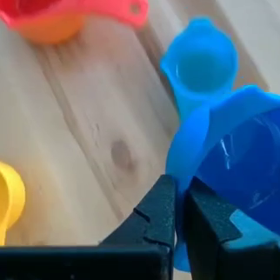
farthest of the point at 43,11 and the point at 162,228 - the point at 43,11
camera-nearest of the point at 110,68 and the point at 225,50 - the point at 225,50
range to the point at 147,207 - 76 mm
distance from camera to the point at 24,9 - 275 mm
